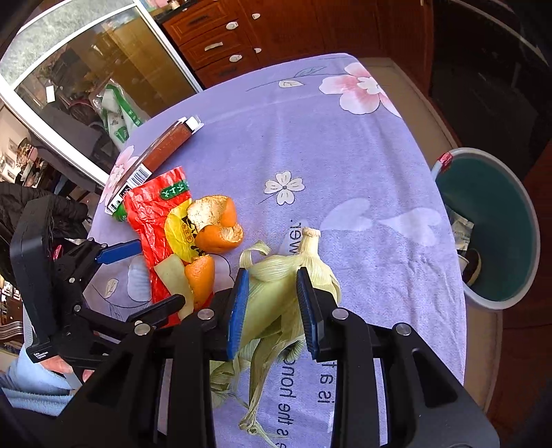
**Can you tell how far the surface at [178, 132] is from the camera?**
Estimated at 0.254m.

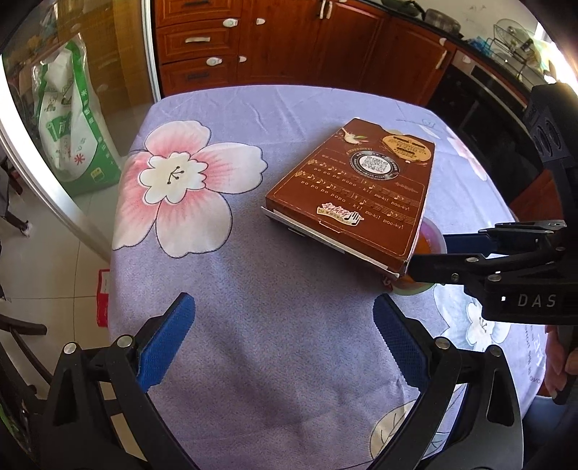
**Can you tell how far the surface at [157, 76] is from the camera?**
Estimated at 0.800m.

